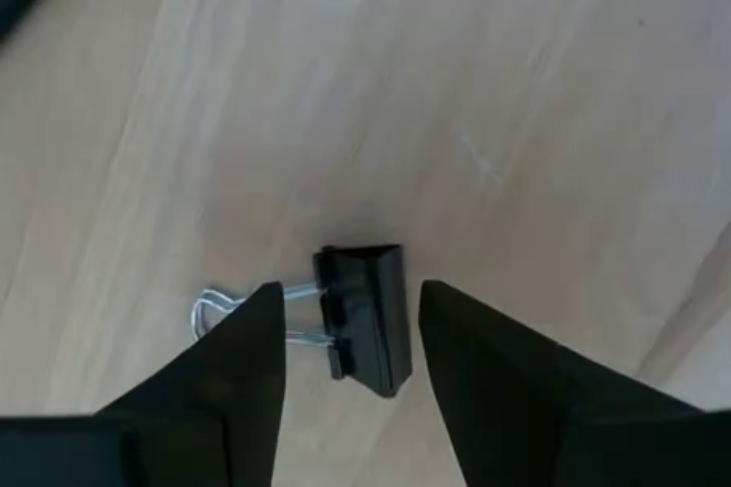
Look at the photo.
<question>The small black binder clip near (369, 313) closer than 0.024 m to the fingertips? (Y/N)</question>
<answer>Y</answer>
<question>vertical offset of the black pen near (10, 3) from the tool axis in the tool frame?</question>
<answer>up 0.059 m</answer>
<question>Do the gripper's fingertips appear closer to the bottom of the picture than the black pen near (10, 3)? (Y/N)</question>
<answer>Y</answer>
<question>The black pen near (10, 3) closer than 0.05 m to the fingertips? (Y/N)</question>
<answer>N</answer>
